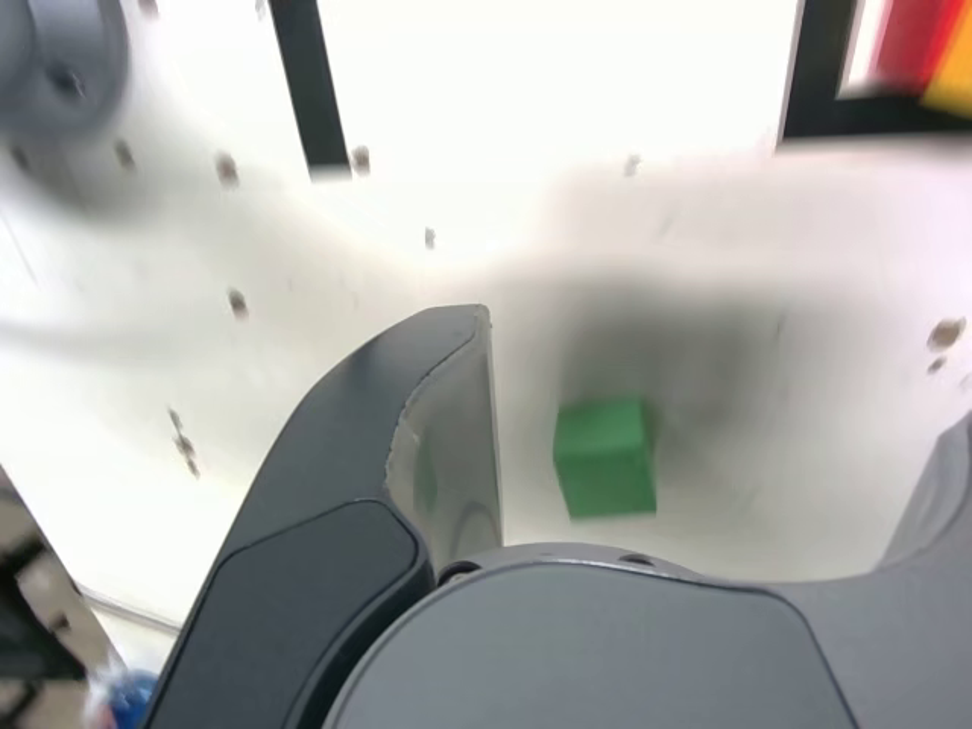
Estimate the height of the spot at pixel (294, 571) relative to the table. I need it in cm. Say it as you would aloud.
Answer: Twenty centimetres
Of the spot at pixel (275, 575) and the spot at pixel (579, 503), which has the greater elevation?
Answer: The spot at pixel (275, 575)
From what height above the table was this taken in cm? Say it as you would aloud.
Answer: Twenty-four centimetres
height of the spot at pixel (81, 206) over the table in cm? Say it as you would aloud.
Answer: Zero centimetres
